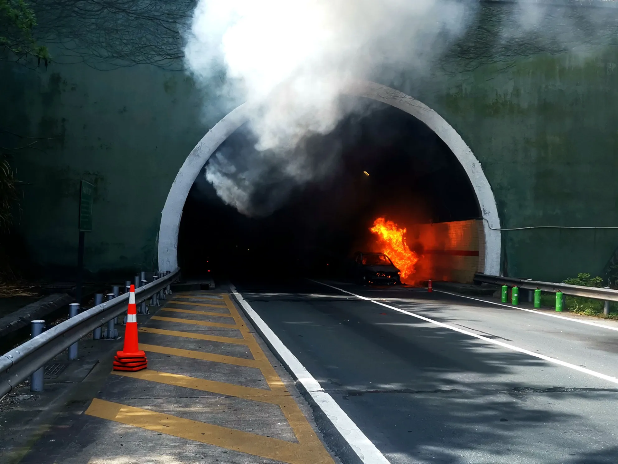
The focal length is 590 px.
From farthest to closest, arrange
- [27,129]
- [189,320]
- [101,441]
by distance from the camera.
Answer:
1. [27,129]
2. [189,320]
3. [101,441]

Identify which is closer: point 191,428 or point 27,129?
point 191,428

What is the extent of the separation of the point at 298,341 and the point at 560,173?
542 inches

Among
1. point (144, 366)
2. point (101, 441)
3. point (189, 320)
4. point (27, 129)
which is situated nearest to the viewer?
point (101, 441)

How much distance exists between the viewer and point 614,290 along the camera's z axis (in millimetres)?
12516

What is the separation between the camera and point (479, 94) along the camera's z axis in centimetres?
1906

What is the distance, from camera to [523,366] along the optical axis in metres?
7.04

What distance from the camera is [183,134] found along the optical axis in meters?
17.6

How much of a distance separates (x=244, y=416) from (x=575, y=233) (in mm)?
16731

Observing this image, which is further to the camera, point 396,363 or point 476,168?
point 476,168

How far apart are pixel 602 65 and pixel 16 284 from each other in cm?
1891

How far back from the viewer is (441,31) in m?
18.6

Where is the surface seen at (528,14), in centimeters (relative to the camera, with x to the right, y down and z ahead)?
(707, -698, 1891)

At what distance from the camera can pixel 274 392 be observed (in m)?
5.70

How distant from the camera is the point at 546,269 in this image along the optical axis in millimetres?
18797

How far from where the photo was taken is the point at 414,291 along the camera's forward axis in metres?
18.5

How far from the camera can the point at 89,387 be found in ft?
19.1

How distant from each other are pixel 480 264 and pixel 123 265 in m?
11.1

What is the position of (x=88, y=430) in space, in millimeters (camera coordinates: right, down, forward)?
(-1699, 1533, 4527)

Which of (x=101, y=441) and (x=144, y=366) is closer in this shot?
(x=101, y=441)

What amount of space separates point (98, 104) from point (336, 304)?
9.27 meters

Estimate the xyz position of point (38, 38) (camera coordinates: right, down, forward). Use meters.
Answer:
(-7.70, -5.51, 16.72)

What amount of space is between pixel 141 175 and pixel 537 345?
12.5 metres
